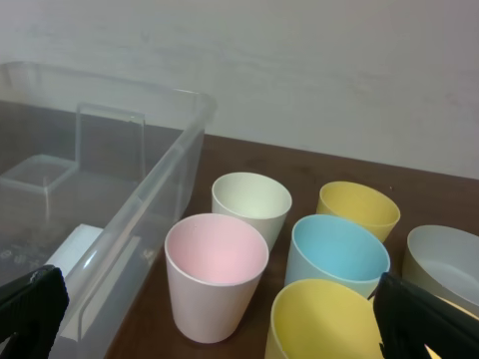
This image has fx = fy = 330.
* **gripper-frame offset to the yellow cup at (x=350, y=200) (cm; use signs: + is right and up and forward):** [14.5, -9.7, 23.9]
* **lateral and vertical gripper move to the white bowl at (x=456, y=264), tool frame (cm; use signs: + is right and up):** [27.3, -17.1]
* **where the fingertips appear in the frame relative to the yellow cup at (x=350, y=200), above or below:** below
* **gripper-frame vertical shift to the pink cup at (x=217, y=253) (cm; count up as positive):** -10.7
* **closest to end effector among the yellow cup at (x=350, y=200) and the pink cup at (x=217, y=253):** pink cup
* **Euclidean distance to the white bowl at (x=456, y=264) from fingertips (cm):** 39.1
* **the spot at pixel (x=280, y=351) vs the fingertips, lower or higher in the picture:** lower
